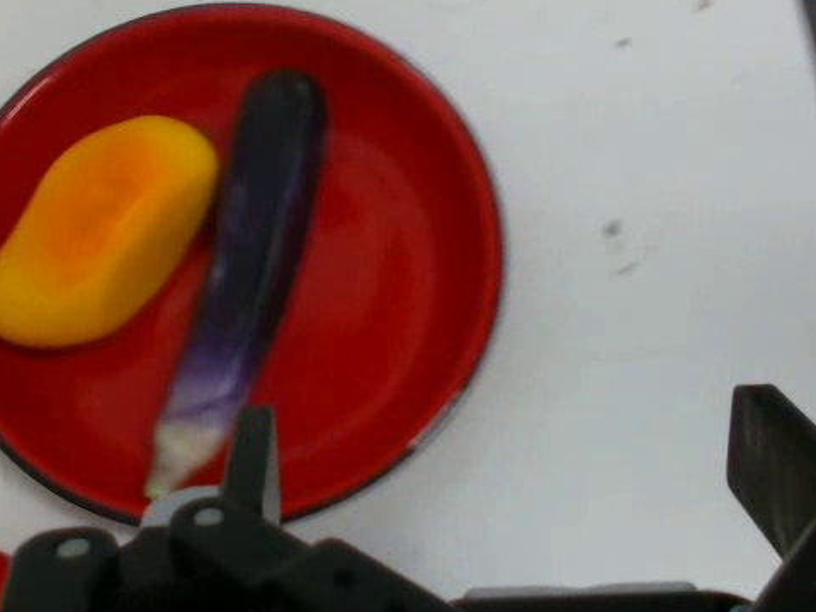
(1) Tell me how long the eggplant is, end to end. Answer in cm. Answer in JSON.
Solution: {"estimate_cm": 17.8}
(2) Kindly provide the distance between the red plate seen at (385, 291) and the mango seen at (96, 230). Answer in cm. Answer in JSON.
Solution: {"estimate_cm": 12.5}
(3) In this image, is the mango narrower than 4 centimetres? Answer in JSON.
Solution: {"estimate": false}
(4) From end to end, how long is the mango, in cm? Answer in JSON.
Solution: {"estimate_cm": 11.3}
